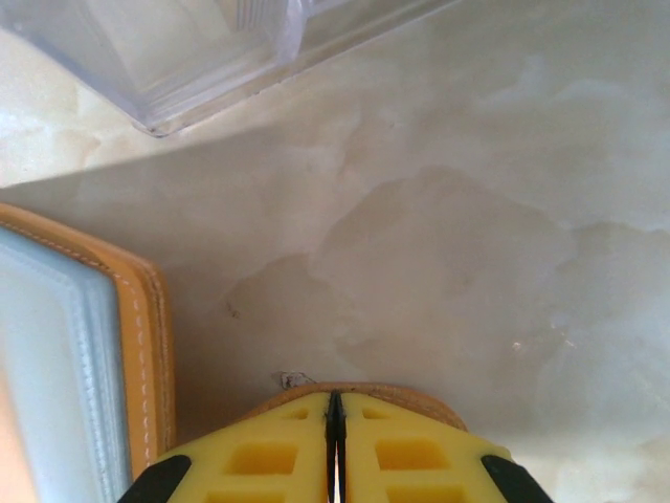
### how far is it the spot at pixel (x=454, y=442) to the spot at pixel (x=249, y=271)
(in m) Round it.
It's about 0.05 meters.

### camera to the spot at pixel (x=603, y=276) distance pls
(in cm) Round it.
Its depth is about 8 centimeters.

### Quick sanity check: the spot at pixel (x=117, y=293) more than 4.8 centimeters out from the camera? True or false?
True.

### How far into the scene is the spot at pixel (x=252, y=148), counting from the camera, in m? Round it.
0.08 meters.

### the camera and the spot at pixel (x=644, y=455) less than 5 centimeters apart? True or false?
False.

